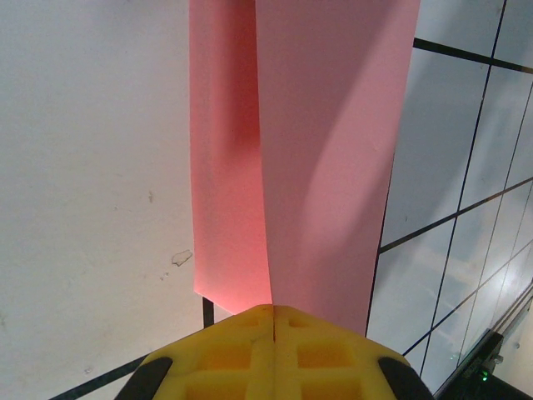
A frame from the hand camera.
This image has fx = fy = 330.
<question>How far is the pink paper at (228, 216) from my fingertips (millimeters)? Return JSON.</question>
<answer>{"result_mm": 33}</answer>
